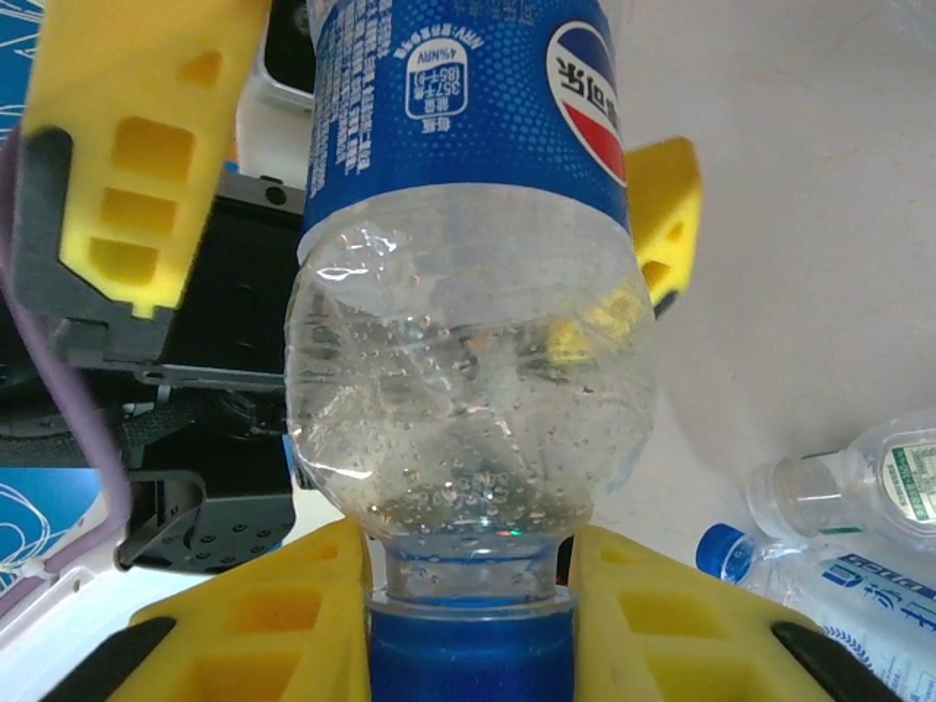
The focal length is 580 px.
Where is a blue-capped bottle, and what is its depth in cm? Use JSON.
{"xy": [473, 388], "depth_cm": 6.4}
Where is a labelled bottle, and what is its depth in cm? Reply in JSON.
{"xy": [872, 600], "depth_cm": 24.7}
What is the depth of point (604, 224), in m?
0.07
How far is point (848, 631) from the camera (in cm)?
24.8
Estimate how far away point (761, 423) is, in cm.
34.4
